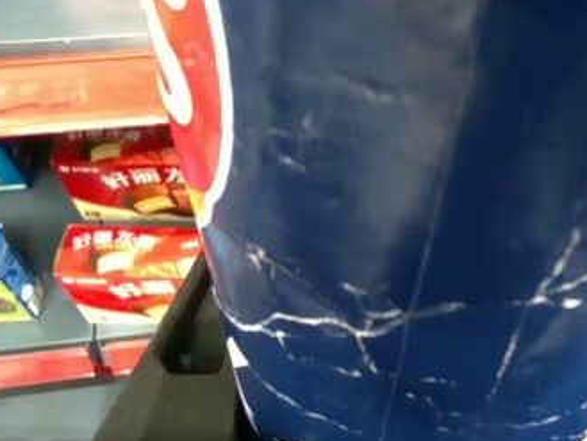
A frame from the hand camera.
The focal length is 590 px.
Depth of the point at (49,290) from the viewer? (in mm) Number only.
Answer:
656
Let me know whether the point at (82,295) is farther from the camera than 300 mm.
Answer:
Yes.
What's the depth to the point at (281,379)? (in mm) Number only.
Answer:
67
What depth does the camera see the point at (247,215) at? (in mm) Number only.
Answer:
54
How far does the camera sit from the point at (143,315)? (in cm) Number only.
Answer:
62.8
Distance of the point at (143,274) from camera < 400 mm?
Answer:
No.
